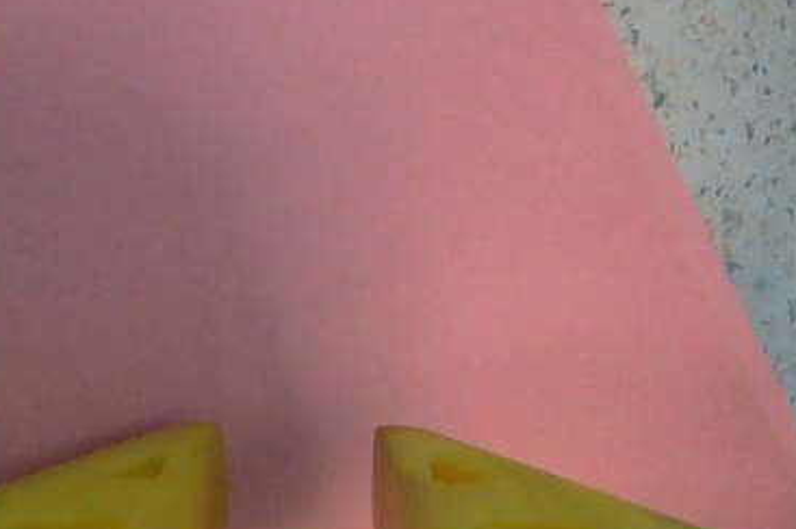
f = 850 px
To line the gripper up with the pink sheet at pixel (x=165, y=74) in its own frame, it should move 14 mm to the left and 40 mm up.
